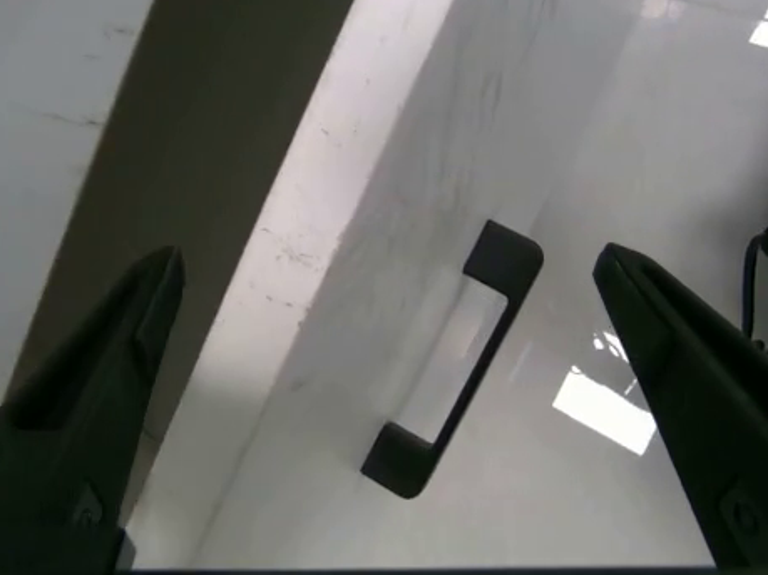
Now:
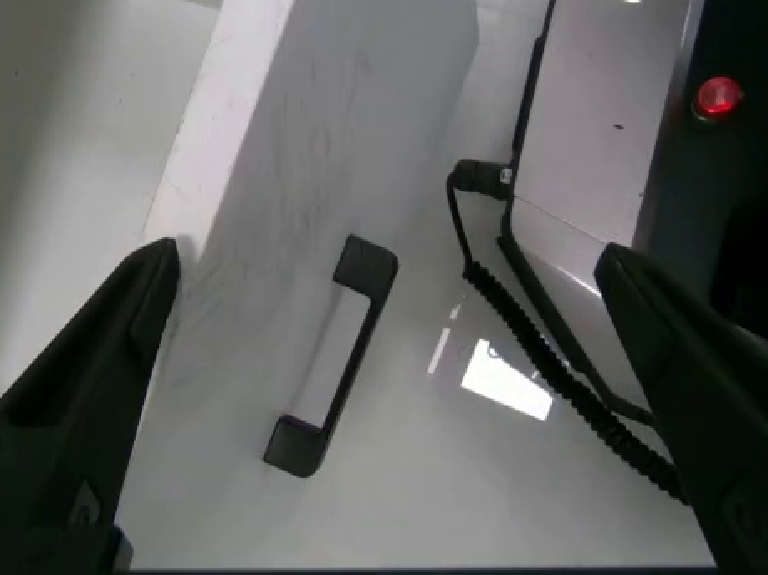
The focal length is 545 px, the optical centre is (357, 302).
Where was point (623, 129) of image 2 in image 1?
out of view
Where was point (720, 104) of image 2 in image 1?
out of view
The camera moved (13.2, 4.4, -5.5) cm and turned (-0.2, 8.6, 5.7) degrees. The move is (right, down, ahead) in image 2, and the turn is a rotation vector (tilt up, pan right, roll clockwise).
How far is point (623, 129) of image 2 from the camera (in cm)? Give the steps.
Same point in image 1: out of view, so can't triangulate
Depth by eye ≈ 37.7 cm
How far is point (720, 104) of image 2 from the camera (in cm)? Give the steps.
Same point in image 1: out of view, so can't triangulate
Depth by eye ≈ 34.5 cm
